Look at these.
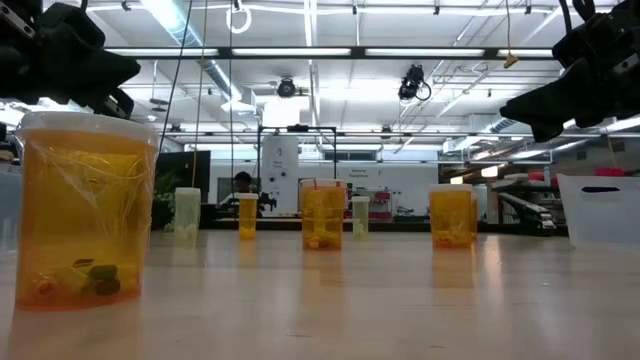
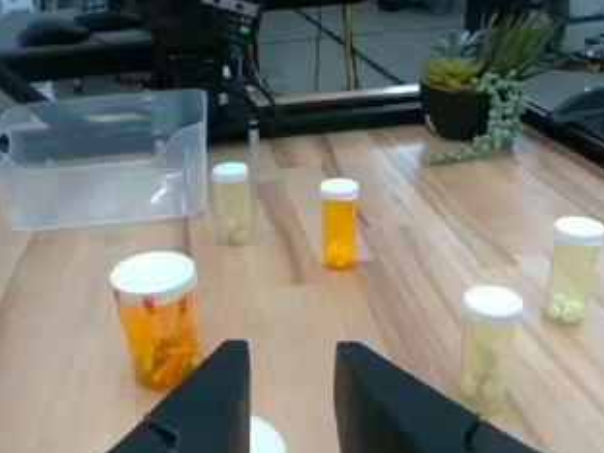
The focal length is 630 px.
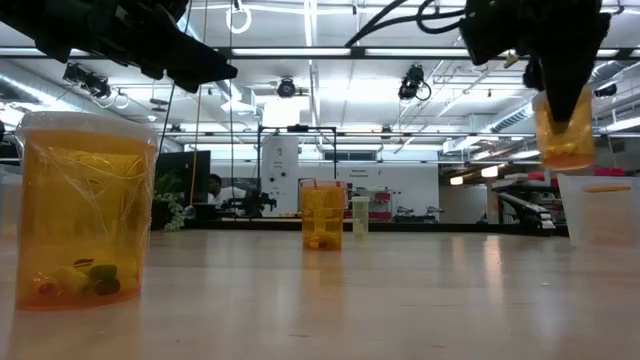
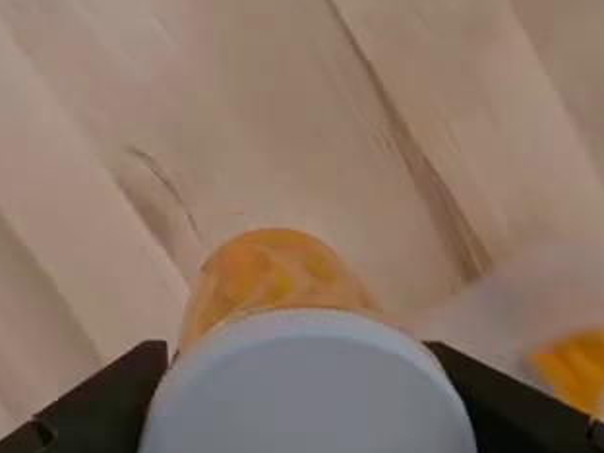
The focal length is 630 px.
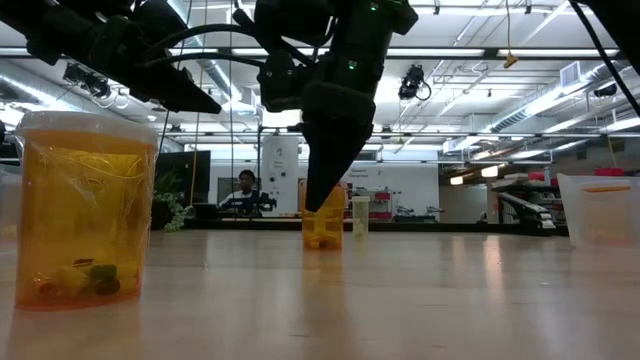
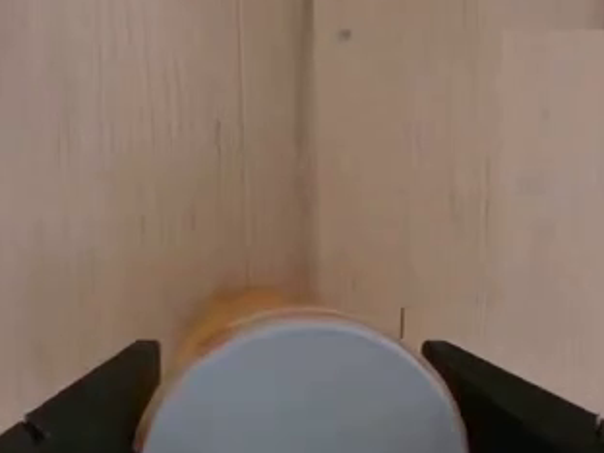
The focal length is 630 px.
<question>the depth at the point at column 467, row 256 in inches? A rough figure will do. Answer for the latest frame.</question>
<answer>It's roughly 6 inches from the lens.</answer>
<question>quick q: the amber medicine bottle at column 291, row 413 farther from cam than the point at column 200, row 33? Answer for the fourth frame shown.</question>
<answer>no</answer>
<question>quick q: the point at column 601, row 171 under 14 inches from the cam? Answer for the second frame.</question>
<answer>no</answer>
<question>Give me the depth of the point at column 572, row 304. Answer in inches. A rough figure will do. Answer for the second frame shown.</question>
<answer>15 inches.</answer>
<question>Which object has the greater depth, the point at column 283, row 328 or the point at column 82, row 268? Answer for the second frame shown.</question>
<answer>The point at column 82, row 268 is farther.</answer>
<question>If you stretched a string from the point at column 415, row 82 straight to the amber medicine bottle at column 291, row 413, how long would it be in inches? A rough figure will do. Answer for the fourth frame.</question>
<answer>Straight line: 6 inches.</answer>
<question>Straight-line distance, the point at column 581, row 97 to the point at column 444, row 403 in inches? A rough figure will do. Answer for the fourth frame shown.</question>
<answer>roughly 7 inches</answer>
